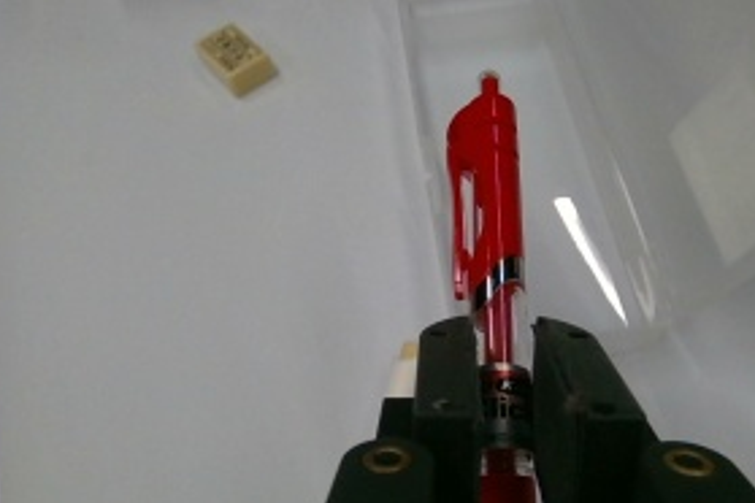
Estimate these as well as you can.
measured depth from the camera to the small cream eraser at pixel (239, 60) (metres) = 0.268
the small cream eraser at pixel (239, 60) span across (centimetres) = 2.4
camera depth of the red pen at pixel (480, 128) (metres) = 0.112
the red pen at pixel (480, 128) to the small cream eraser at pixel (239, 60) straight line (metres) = 0.203
